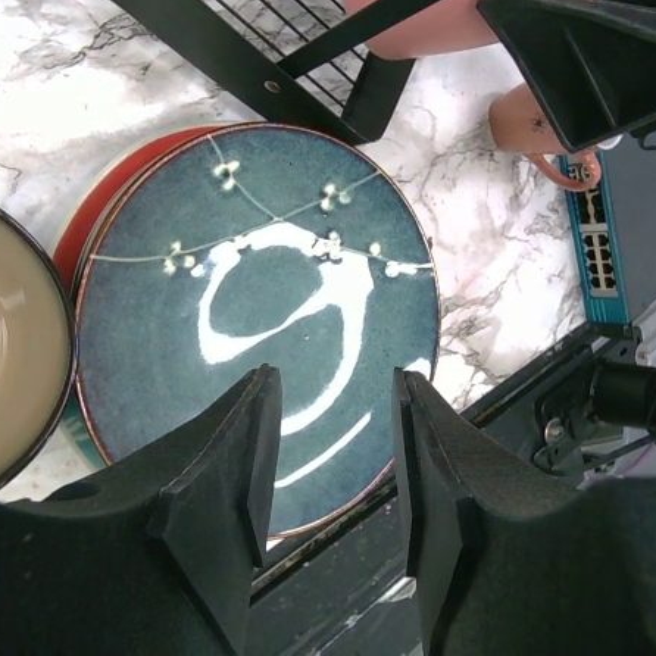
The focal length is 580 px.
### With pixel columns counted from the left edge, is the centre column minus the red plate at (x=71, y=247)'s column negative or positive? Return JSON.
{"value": "positive"}

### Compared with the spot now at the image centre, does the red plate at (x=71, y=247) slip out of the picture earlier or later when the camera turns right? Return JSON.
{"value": "earlier"}

